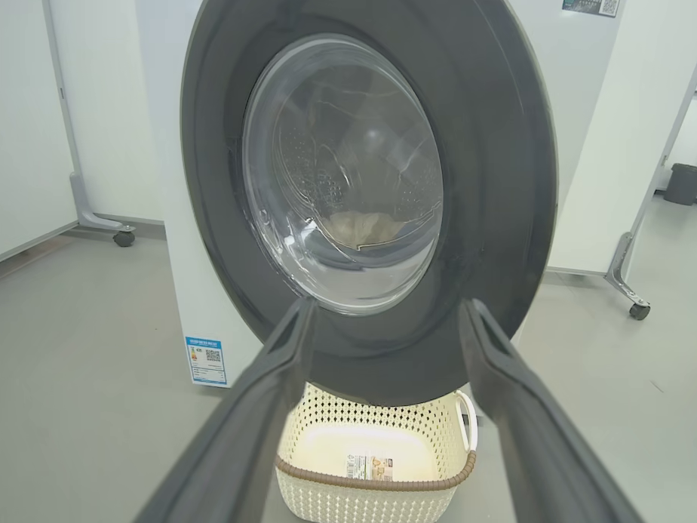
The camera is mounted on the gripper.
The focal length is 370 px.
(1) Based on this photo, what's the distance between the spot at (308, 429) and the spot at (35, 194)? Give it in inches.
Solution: 44.6 in.
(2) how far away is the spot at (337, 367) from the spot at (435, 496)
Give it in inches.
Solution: 8.4 in.
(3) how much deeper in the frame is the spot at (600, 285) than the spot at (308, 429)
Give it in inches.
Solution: 24.8 in.
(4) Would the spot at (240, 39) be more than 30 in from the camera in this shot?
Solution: No.
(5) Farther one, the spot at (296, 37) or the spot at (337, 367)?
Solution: The spot at (337, 367).
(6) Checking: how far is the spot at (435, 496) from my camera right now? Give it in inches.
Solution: 17.9 in.
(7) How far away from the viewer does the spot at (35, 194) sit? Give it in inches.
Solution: 46.2 in.
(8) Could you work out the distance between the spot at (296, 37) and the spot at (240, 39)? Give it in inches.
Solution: 2.4 in.
